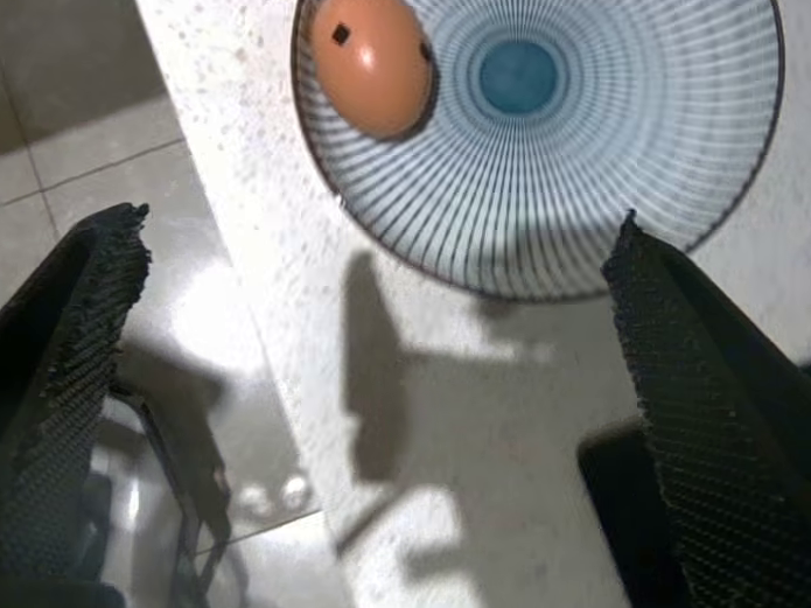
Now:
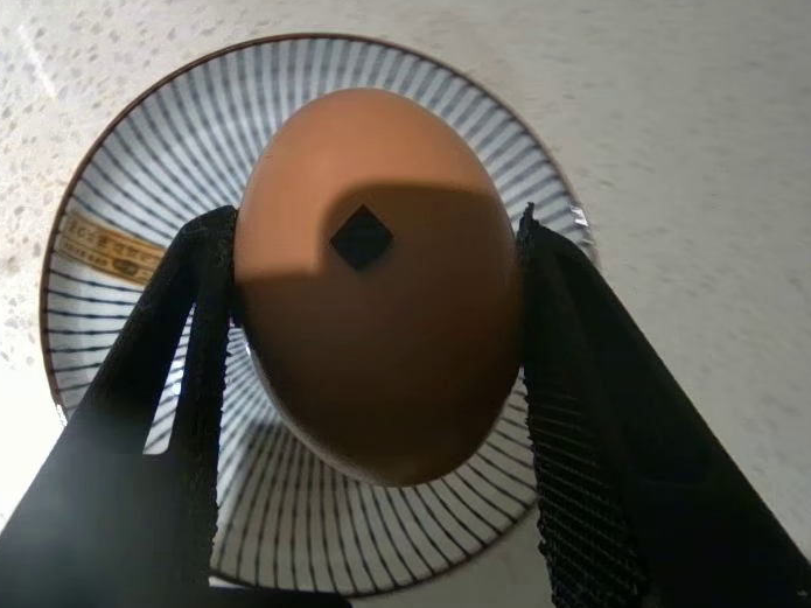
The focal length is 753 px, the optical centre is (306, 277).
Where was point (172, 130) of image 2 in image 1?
out of view
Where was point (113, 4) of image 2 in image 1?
out of view
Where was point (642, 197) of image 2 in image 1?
out of view
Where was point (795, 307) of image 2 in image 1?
out of view
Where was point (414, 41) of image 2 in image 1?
out of view
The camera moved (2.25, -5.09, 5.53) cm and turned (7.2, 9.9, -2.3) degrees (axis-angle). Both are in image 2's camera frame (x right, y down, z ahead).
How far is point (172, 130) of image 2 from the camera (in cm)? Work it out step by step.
Same point in image 1: out of view, so can't triangulate
Estimated depth ≈ 24.3 cm
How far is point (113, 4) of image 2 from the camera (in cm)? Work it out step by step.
Same point in image 1: out of view, so can't triangulate
Estimated depth ≈ 27.2 cm
